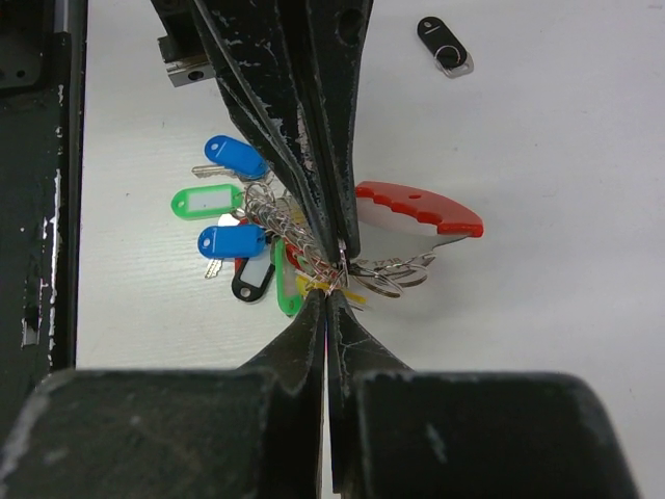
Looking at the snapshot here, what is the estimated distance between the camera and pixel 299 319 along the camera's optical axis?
11.0 cm

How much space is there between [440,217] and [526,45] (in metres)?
0.217

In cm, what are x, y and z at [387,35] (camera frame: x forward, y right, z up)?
(30.8, 4.2, 16.5)

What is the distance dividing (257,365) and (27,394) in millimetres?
256

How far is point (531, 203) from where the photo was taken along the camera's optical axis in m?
0.276

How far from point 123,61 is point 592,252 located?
0.366 metres

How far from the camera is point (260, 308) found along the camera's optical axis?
0.263 meters

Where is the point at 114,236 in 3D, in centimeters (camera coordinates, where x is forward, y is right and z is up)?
(27.6, -14.9, 1.0)

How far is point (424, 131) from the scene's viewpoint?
0.290m

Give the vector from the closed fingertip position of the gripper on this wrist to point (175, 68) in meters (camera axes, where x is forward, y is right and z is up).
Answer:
(0.004, -0.058, 0.086)

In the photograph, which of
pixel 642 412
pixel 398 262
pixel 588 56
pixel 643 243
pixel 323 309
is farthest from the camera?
pixel 588 56

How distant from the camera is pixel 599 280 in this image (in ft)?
0.864

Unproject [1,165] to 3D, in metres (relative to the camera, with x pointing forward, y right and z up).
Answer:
(0.284, -0.234, 0.060)

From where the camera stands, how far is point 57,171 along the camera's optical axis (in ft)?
0.937

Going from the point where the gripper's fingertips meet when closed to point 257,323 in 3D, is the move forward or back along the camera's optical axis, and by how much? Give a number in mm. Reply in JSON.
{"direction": "forward", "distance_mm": 112}

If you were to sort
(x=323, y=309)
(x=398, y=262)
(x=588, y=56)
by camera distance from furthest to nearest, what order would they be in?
(x=588, y=56), (x=398, y=262), (x=323, y=309)

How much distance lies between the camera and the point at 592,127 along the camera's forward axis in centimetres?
28.8

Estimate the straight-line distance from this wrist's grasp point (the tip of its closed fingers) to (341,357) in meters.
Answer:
0.065

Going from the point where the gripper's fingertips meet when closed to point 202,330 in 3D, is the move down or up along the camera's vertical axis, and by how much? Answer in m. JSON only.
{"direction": "down", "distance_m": 0.034}

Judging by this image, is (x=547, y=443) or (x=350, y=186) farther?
(x=350, y=186)

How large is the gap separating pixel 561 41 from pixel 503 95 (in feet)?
0.220

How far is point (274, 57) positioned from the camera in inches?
4.20

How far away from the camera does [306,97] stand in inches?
4.59

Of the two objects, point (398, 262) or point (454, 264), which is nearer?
point (398, 262)

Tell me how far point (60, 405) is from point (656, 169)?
1.171 ft

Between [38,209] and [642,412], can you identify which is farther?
[38,209]

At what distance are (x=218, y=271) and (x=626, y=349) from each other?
266mm
